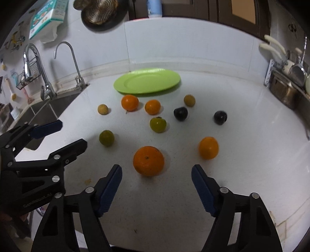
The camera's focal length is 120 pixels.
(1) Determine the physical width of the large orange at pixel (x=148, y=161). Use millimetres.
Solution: Probably around 41 mm.
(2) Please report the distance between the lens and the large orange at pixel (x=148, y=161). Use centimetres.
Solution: Somewhere near 14.0 cm.
